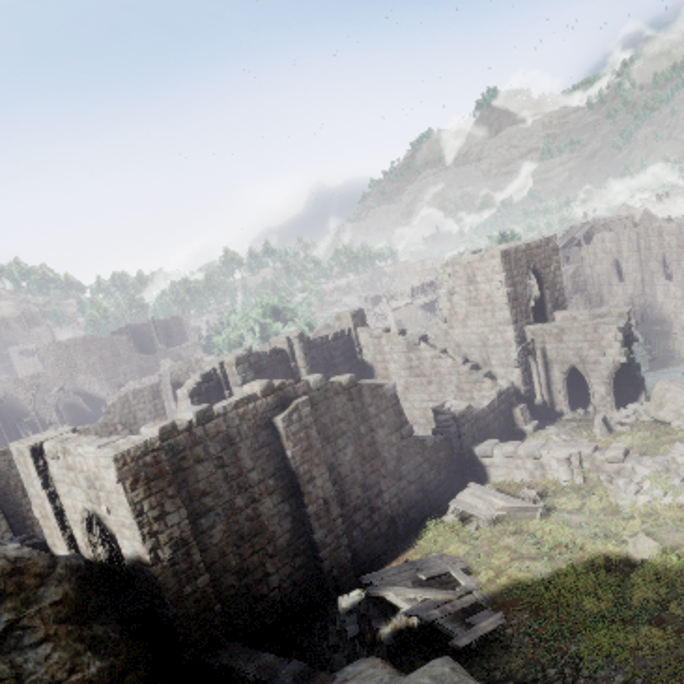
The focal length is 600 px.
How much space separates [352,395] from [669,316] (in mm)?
50958

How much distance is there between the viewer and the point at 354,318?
35225 mm

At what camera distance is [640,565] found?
50.6 feet

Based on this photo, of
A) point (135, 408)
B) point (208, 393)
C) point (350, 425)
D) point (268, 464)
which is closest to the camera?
point (268, 464)

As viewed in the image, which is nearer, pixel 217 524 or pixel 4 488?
pixel 217 524

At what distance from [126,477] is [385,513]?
10.3m

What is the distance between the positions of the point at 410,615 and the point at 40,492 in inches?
447

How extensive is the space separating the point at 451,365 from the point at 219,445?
16897 millimetres

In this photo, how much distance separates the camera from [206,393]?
28283 millimetres

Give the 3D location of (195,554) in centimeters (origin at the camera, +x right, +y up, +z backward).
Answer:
(-385, -575, -1609)

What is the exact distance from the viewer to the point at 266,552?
712 inches

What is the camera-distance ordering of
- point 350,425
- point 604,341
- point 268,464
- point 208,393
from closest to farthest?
point 268,464
point 350,425
point 208,393
point 604,341

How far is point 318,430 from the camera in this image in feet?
66.0

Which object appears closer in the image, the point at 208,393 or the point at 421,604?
the point at 421,604

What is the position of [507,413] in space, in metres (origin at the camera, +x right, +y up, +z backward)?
(8.46, -3.73, -29.33)

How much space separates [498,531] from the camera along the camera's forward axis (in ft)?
67.0

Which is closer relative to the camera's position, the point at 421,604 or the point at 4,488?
the point at 421,604

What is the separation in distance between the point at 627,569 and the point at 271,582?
1065 cm

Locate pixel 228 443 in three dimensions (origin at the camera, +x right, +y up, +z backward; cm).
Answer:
(-315, -303, -1757)

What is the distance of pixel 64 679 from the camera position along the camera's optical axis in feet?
38.8

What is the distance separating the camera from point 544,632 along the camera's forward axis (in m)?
13.9

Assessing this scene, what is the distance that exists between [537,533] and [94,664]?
44.2 ft

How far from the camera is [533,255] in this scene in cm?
3486
